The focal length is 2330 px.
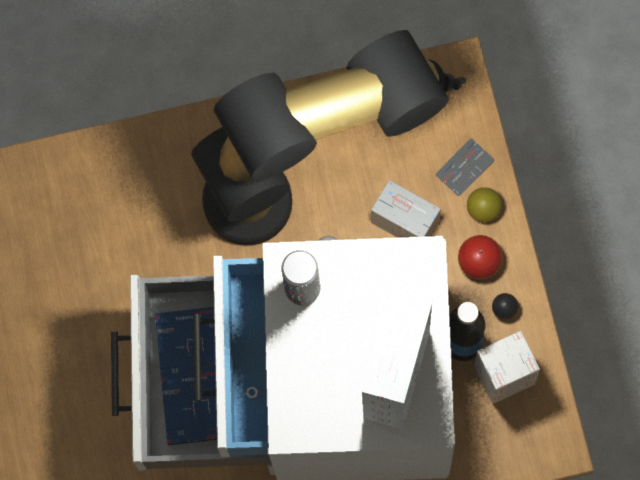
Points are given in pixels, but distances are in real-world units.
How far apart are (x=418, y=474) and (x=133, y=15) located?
4.333ft

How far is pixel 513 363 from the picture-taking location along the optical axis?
11.667ft

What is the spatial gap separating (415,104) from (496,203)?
1.151 feet

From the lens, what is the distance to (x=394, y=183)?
144.84 inches

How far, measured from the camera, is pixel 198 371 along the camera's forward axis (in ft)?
11.26

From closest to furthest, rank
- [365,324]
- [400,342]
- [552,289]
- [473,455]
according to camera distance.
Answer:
[400,342] → [365,324] → [473,455] → [552,289]

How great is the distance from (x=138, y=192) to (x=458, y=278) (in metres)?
0.54

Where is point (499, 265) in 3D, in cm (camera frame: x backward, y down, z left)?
(-368.4, 4.0, -28.4)

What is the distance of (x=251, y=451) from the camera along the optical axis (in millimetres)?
3420

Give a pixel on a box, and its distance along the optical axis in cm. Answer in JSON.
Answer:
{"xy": [506, 367], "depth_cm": 355.5}

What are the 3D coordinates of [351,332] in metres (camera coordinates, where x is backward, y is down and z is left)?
(-3.389, 0.135, -0.046)

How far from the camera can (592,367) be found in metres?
4.33

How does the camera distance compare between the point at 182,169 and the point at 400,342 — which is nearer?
the point at 400,342

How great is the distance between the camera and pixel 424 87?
342.4 cm

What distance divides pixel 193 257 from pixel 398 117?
0.50 m

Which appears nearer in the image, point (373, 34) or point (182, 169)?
point (182, 169)

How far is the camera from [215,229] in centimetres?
372.5

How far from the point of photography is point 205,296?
11.856 feet
